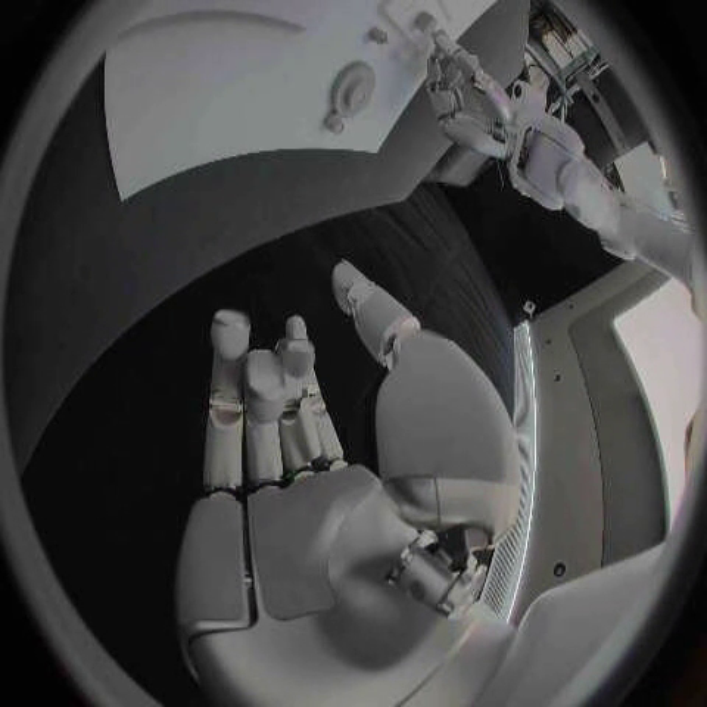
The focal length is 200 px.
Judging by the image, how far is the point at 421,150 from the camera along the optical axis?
0.43 m

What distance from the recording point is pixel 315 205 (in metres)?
0.35

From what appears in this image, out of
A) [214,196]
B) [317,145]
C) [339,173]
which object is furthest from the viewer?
[339,173]

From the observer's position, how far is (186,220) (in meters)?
0.16

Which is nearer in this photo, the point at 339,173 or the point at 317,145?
the point at 317,145

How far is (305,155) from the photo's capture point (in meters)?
0.22

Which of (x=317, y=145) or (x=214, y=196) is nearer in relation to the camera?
(x=214, y=196)

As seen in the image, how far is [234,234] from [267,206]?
0.06 m

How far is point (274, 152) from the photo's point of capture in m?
0.18

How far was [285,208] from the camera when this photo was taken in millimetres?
287

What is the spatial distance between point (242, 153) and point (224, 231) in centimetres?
9.9

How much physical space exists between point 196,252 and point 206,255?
0.02 metres

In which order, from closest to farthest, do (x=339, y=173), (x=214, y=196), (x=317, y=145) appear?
(x=214, y=196) → (x=317, y=145) → (x=339, y=173)

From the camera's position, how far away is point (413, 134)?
33.2 cm

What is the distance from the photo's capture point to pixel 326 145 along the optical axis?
0.22m

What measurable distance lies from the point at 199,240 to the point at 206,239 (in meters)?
0.01

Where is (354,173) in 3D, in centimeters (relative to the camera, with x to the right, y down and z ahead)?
(1.3, -28.7, 33.7)

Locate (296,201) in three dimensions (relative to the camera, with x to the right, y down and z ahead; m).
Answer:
(-0.086, -0.205, 0.293)

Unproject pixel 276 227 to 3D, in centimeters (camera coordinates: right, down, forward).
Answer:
(-12.6, -17.6, 31.1)

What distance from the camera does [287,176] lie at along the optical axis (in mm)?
231

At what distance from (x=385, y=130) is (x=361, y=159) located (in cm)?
6.5

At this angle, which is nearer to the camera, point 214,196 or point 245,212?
point 214,196

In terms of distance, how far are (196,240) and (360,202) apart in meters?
0.42
